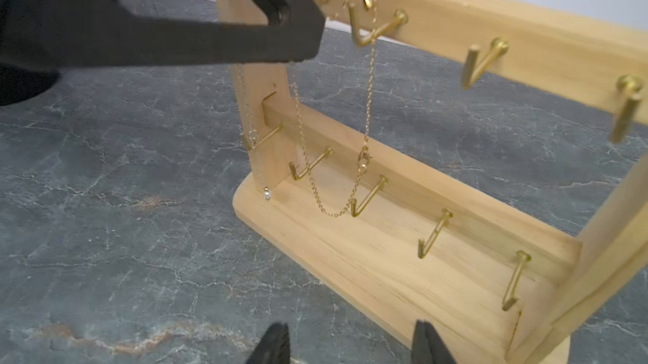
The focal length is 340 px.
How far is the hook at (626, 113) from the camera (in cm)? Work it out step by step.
Real span ~ 1.9 cm
Edges: (623, 137), (631, 75)
Span in pixels = sqrt((631 - 623)**2 + (137 - 75)**2) = 63 px
Depth = focal length * real span / span in pixels = 340 * 1.9 / 63 = 10.3 cm
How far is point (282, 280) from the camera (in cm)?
24.3
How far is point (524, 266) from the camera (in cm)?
16.9
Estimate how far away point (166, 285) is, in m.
0.240
